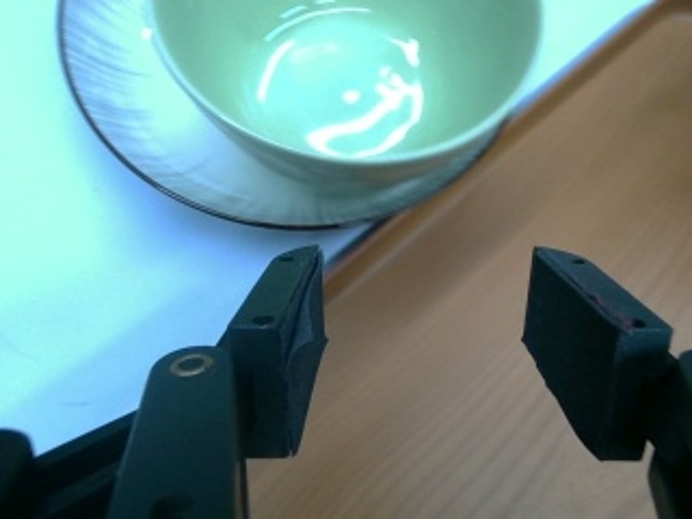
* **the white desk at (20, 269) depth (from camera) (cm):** 18.7
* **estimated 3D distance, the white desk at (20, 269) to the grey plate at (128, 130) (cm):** 6.8
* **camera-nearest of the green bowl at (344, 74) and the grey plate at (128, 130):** grey plate
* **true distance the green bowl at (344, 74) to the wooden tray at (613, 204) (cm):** 13.5
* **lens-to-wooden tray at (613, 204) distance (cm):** 20.3
